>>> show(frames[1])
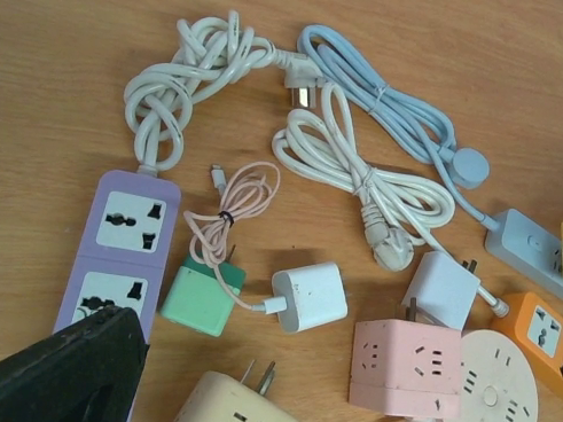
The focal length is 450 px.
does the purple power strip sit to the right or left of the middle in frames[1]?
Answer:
left
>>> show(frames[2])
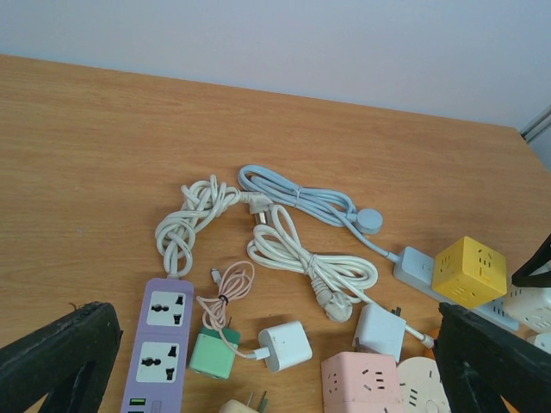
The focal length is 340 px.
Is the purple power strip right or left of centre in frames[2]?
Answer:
left
